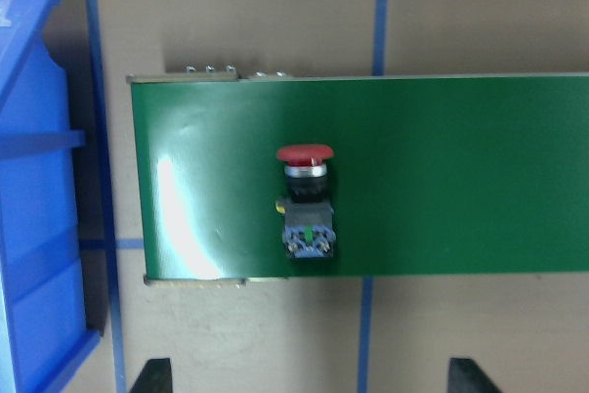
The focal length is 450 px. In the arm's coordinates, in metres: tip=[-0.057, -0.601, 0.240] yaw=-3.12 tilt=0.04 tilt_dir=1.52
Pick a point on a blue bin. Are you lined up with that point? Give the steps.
Blue bin: pixel (21, 138)
Spot straight below the gripper: (298, 245)
Offset right in the image ≈ -0.183 m
Offset up in the image ≈ 0.083 m
Image right, in the arm's axes = (cos(yaw), sin(yaw)) = (cos(-3.12), sin(-3.12)) = (-1.000, -0.022)
Image up, in the arm's axes = (-sin(yaw), cos(yaw)) = (0.022, -1.000)
Move = offset right × image right + offset up × image up = -0.183 × (-1.000, -0.022) + 0.083 × (0.022, -1.000) = (0.185, -0.079) m
Goal = tip + move = (-0.057, -0.601) + (0.185, -0.079) = (0.128, -0.680) m
Length of the move = √(0.185² + (-0.079)²) = 0.201 m
Lined up (within 0.02 m)? 0.201 ≥ 0.02, so no
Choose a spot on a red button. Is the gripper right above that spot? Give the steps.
Red button: pixel (310, 153)
Spot straight below the gripper: (298, 245)
Offset right in the image ≈ 0.009 m
Offset up in the image ≈ 0.068 m
Image right, in the arm's axes = (cos(yaw), sin(yaw)) = (cos(-3.12), sin(-3.12)) = (-1.000, -0.022)
Image up, in the arm's axes = (-sin(yaw), cos(yaw)) = (0.022, -1.000)
Move = offset right × image right + offset up × image up = 0.009 × (-1.000, -0.022) + 0.068 × (0.022, -1.000) = (-0.008, -0.068) m
Goal = tip + move = (-0.057, -0.601) + (-0.008, -0.068) = (-0.065, -0.669) m
Length of the move = √((-0.008)² + (-0.068)²) = 0.068 m
Lined up (within 0.02 m)? 0.068 ≥ 0.02, so no
